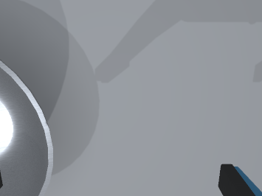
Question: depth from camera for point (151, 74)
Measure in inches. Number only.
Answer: 7.0

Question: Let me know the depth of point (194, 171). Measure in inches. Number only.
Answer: 7.9

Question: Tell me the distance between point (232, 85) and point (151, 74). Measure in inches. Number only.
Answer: 2.4

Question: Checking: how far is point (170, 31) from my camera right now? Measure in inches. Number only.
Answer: 6.7

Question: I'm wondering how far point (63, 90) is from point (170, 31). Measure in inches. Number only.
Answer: 3.4

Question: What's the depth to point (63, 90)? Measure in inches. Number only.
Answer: 7.1

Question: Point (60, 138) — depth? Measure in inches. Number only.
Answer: 7.5

